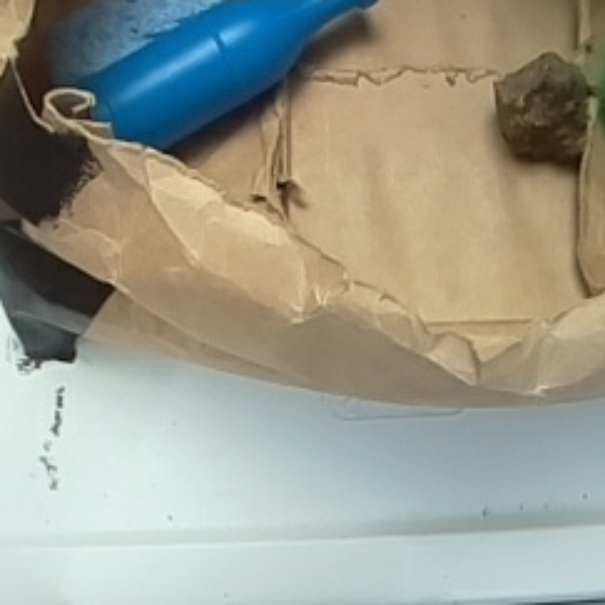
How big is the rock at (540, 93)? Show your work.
True size: about 3.5 cm
Edges: (536, 158), (543, 56)
Size in pixels = sqrt((543 - 536)^2 + (158 - 56)^2) = 102 px
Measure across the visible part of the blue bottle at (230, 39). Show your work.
True size: about 3.2 cm
Edges: (212, 8), (261, 92)
Size in pixels = sqrt((261 - 212)^2 + (92 - 8)^2) = 97 px
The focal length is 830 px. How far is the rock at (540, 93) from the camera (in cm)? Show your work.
Distance from the camera = focal length * true size / size in pixels = 830 * 3.5 / 102 = 28.5 cm
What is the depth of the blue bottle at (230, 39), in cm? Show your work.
Distance from the camera = focal length * true size / size in pixels = 830 * 3.2 / 97 = 27.4 cm
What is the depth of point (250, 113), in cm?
29.2
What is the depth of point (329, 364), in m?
0.182
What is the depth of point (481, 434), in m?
0.287
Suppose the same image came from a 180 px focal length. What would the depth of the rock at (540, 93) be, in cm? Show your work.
Distance from the camera = focal length * true size / size in pixels = 180 * 3.5 / 102 = 6.2 cm
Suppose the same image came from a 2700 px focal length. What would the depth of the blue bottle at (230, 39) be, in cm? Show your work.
Distance from the camera = focal length * true size / size in pixels = 2700 * 3.2 / 97 = 89.1 cm
